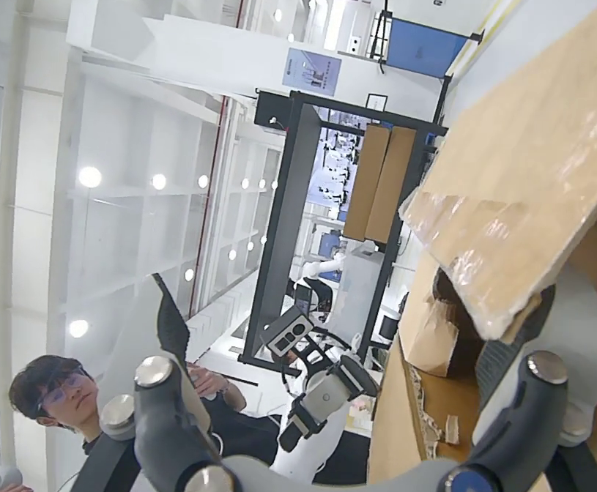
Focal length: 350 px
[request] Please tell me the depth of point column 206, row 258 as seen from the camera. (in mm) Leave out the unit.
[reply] 5672
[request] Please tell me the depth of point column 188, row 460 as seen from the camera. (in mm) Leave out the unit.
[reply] 69
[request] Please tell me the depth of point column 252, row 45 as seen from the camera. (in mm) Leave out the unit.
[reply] 3600
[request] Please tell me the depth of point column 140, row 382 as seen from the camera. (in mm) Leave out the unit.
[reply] 83
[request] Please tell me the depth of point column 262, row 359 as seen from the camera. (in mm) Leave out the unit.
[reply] 1061
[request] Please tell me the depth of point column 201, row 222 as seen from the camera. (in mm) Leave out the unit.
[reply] 5708
